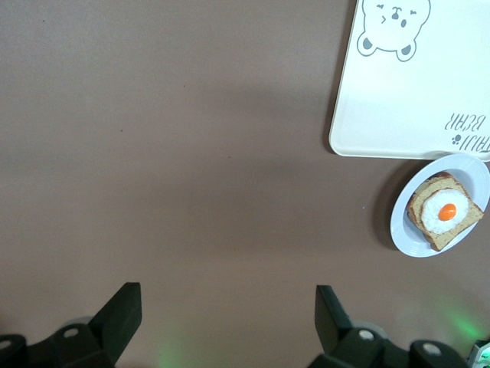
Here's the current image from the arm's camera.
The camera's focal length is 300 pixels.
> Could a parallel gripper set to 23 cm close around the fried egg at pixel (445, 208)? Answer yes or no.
Yes
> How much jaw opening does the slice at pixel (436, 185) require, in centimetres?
10.8
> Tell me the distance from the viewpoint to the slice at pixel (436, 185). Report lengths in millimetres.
540
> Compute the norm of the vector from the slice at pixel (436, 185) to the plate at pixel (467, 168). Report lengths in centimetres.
6.4
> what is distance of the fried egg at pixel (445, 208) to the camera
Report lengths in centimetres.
55.0
